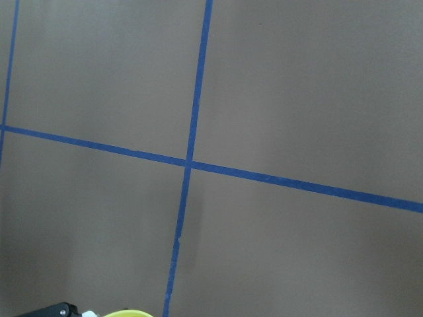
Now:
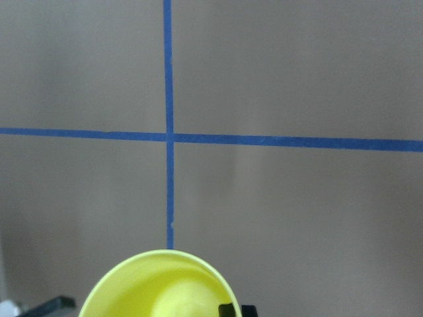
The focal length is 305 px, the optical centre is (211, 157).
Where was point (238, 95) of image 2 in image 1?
[253, 138]
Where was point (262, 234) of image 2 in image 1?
[256, 258]
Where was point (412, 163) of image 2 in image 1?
[388, 216]
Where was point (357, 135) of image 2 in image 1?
[346, 186]
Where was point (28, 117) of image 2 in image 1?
[62, 126]
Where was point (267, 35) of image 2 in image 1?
[283, 94]
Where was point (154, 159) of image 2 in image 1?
[172, 180]
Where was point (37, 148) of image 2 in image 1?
[65, 155]
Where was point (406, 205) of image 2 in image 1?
[379, 250]
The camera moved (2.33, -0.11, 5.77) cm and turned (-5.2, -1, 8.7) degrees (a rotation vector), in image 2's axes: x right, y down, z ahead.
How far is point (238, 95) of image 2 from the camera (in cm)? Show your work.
Same point in image 1: (253, 138)
Lens distortion: small
With the camera's turn undone = (253, 138) rotated by (5.2, 1, -8.7) degrees = (253, 103)
Parallax in x = 253 - 238 = 15 px
Pixels from centre = 253 - 211 = 42 px
Depth = (focal length * move right - pixels from centre * move ahead) / parallax = (305 * 2.33 - 42 * 5.77) / 15 = (710.65 - 242.34) / 15 = 468.31 / 15 = 31.2 cm
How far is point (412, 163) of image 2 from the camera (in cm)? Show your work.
Same point in image 1: (388, 216)
Lens distortion: small
With the camera's turn undone = (388, 216) rotated by (5.2, 1, -8.7) degrees = (398, 161)
Parallax in x = 398 - 412 = -14 px
Pixels from centre = 398 - 211 = 187 px
Depth = (focal length * move right - pixels from centre * move ahead) / parallax = (305 * 2.33 - 187 * 5.77) / (-14) = (710.65 - 1078.99) / (-14) = -368.34 / (-14) = 26.3 cm
